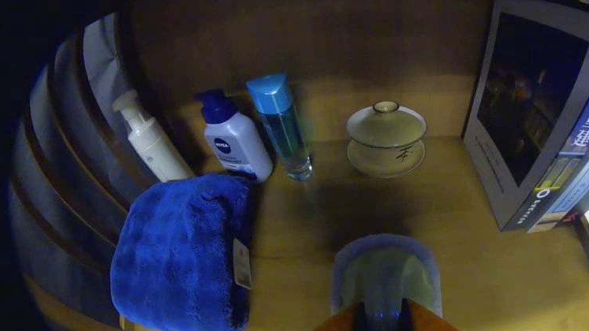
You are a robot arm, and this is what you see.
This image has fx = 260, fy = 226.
[request] How far into the scene is the spot at pixel x=587, y=253, counting from the camera in cm? No need to be exact.
[reply] 11
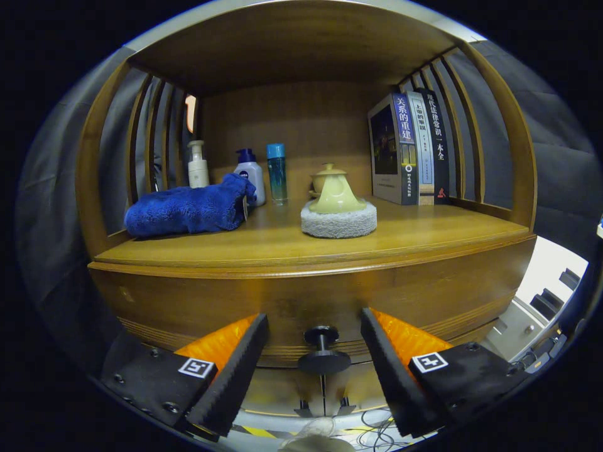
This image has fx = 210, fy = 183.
[request] How far into the scene is the warm brown wooden cabinet at x=306, y=119, counting from the camera in cm? No need to be exact.
[reply] 43
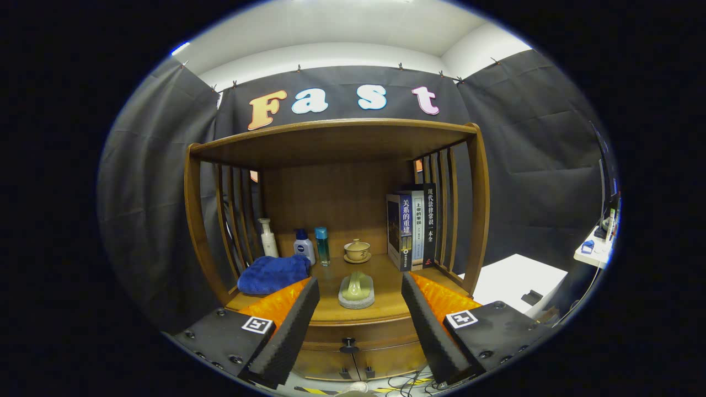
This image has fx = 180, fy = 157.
[request] How far into the scene is the drawer at x=353, y=339, counting from the camera in cm? No need to be exact.
[reply] 27
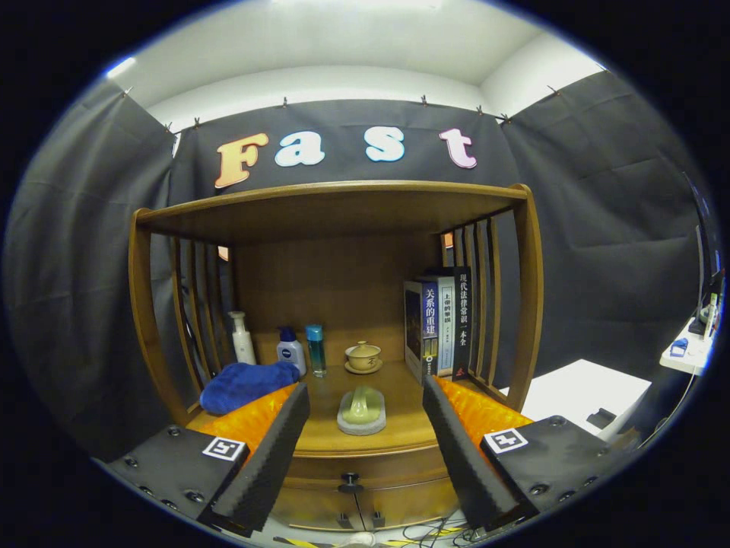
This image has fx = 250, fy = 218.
[request] How far into the scene is the slim teal bottle at x=315, y=348, counting from the camera in cm? No need to be exact.
[reply] 52
